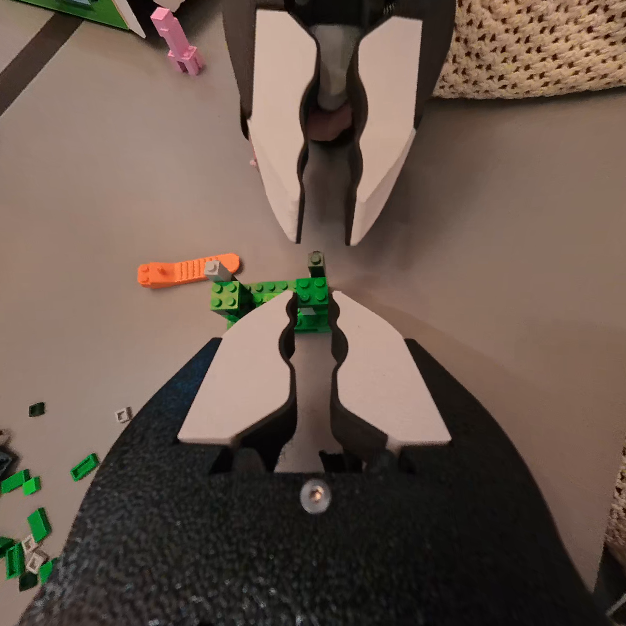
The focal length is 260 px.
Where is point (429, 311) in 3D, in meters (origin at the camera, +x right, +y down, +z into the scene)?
(0.075, -0.001, 0.168)

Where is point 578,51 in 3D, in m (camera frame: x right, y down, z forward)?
(0.174, -0.172, 0.172)

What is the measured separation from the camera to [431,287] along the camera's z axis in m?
0.172

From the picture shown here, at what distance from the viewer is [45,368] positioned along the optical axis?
0.189m

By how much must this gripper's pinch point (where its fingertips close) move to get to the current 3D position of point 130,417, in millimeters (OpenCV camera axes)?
(-120, 77, 29)

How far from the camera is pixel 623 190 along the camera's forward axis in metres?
0.173

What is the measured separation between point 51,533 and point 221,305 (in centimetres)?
17.6

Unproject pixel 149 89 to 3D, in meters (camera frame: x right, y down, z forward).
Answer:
(-0.157, -0.215, 0.252)

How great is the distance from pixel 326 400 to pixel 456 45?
0.827 ft

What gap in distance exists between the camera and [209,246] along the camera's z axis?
0.200m

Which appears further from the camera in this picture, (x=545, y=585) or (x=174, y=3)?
(x=174, y=3)

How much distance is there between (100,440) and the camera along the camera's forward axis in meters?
0.171

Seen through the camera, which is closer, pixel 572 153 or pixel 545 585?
pixel 545 585

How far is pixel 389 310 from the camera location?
17.1 centimetres

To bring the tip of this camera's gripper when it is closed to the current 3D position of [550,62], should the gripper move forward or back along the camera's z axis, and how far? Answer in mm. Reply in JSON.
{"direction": "forward", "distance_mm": 33}

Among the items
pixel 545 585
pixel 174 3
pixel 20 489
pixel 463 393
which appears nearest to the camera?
pixel 545 585

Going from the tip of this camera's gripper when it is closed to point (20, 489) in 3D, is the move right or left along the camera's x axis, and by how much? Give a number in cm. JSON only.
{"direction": "left", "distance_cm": 18.8}

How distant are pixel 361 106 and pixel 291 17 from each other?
1.72 inches

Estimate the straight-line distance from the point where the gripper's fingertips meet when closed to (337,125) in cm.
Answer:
12.5

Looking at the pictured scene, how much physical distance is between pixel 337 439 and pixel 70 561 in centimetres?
5.9

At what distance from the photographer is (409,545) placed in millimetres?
43

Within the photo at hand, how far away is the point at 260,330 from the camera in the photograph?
0.099m

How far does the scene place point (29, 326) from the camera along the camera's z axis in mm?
199

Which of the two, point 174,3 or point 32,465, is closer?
point 32,465

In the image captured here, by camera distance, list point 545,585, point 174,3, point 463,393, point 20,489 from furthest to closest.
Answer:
1. point 174,3
2. point 20,489
3. point 463,393
4. point 545,585

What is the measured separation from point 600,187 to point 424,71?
0.159m

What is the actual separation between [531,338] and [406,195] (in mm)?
124
